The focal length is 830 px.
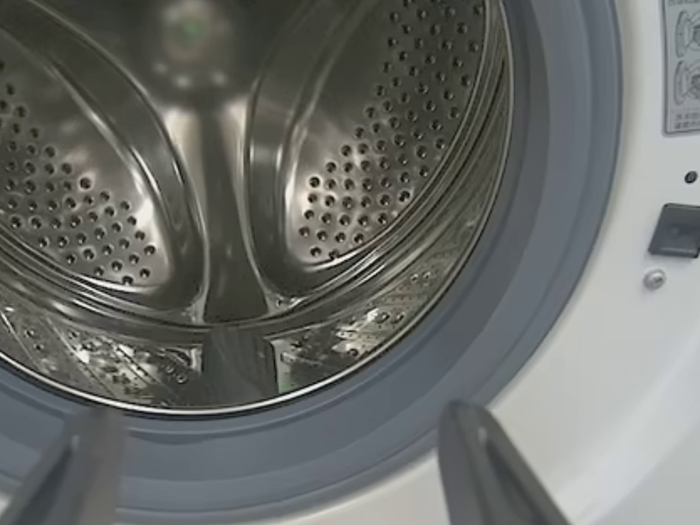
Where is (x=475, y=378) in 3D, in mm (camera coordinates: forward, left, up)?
(364, -55, -52)

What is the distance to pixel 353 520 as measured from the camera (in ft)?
1.288

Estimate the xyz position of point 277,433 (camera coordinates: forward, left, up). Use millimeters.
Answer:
(395, 35, -84)

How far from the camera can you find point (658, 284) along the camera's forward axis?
0.358 metres

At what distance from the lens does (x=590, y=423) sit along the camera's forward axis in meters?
0.386

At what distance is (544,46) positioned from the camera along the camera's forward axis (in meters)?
0.306

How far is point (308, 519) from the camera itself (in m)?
0.388

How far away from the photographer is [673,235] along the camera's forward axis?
349 millimetres

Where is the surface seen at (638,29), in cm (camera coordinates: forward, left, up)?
(30.9, -10.4, 8.5)

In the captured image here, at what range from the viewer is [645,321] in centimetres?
36.6

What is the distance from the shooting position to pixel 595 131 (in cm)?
32.3

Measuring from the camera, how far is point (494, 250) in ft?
1.188
